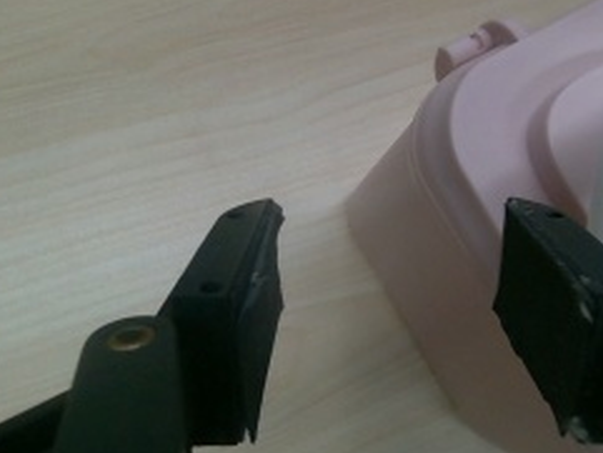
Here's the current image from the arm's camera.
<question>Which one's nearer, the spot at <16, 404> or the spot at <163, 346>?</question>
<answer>The spot at <163, 346>.</answer>
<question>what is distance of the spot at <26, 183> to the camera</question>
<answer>Roughly 265 mm from the viewpoint.</answer>
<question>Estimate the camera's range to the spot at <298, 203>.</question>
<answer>280 mm.</answer>
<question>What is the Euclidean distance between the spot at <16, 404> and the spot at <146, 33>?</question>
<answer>About 187 mm.</answer>
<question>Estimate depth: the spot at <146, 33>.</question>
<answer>Its depth is about 282 mm.</answer>
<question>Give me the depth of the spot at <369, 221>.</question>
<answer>About 254 mm from the camera.</answer>
